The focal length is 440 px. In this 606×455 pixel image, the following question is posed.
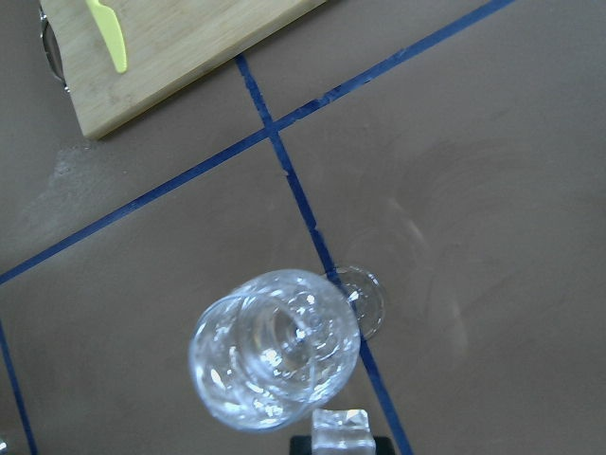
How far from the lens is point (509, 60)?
0.35 metres

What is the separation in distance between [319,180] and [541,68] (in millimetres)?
200

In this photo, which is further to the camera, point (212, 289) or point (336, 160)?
point (212, 289)

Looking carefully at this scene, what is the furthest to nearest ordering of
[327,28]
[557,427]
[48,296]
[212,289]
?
[48,296] > [212,289] > [327,28] > [557,427]

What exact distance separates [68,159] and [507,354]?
19.09 inches

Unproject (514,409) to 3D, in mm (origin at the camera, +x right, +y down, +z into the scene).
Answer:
(165, 144, 343)

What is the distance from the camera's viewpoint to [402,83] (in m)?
0.38

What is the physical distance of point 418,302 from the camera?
37.0 cm

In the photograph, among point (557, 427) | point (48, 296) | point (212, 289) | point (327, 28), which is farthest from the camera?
point (48, 296)

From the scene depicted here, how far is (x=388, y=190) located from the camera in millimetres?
381

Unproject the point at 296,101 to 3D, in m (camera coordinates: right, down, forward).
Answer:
(-0.007, -0.116, 0.411)

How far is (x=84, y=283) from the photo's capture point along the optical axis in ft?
1.57

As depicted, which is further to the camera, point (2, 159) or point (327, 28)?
point (2, 159)

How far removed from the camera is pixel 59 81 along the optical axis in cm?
50.3

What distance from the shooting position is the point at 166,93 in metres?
0.45

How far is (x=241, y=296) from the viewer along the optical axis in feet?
0.67

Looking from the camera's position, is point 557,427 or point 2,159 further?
point 2,159

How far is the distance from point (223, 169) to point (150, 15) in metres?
0.18

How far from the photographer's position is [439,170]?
368mm

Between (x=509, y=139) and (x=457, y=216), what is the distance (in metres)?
0.07

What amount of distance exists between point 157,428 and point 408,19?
45.8 centimetres

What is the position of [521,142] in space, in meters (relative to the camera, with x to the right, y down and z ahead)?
(0.173, -0.067, 0.349)

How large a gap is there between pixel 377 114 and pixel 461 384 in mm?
238
